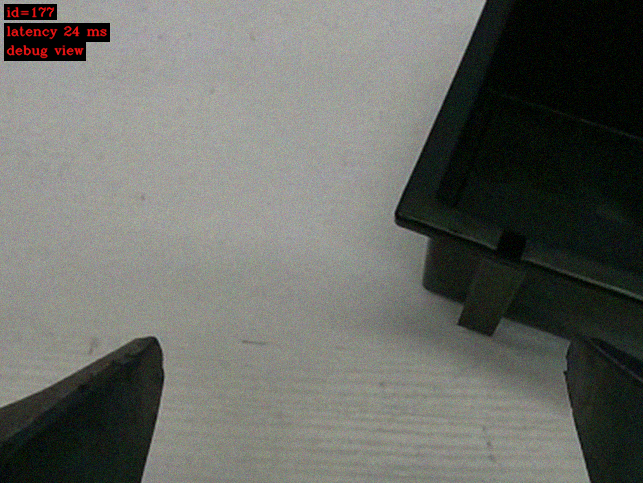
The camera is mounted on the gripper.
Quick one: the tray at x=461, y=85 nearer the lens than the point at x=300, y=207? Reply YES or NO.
YES
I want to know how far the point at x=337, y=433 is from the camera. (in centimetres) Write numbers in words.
Twenty-four centimetres
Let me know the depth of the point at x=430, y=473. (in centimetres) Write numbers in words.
Twenty-three centimetres
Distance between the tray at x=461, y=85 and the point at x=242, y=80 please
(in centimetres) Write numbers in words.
Thirteen centimetres
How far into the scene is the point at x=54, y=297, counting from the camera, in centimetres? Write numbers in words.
Twenty-seven centimetres
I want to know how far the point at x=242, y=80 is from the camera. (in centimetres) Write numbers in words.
Thirty-one centimetres
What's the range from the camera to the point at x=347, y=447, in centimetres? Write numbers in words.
Twenty-four centimetres
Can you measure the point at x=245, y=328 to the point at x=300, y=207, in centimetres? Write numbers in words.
Five centimetres
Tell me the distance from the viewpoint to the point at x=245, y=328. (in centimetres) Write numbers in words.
Twenty-six centimetres
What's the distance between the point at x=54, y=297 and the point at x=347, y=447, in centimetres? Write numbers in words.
Thirteen centimetres
